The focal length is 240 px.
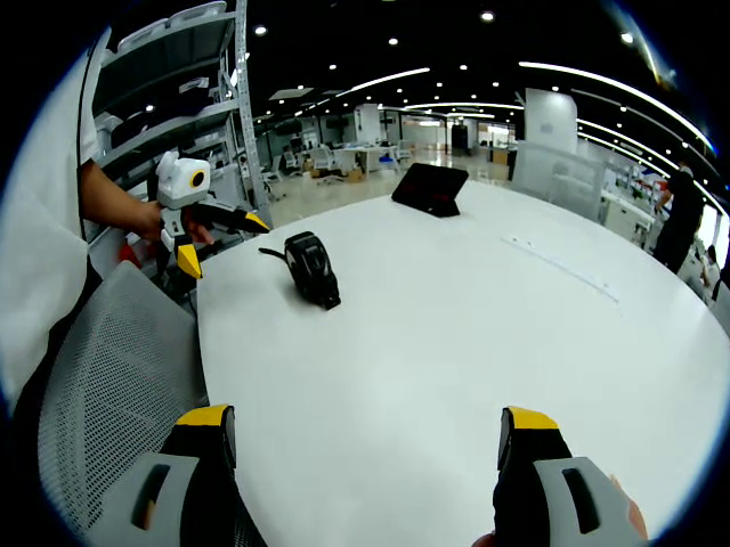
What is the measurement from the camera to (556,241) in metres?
0.433

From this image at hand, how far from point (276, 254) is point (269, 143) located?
580.1 centimetres

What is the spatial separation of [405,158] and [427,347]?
5238 millimetres

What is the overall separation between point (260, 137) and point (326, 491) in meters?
6.332

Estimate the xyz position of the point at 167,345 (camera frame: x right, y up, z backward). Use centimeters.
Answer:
(-27.4, -7.7, -23.7)

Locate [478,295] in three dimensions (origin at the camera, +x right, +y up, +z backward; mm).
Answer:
(152, -9, -311)

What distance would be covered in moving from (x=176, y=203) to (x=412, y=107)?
6.548 m

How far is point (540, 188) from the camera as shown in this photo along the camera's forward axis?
0.863 metres

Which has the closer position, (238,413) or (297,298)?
(238,413)

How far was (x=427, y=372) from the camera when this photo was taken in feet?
0.745

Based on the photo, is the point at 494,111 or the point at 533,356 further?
the point at 494,111

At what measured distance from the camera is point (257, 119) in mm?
4272

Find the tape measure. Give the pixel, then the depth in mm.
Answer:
[314, 268], 308 mm

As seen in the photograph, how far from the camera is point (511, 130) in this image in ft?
13.553

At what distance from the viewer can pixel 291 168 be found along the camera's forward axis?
486.5cm

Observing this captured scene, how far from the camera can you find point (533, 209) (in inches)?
23.86

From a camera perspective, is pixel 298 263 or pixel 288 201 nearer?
pixel 298 263

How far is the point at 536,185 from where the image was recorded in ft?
2.857
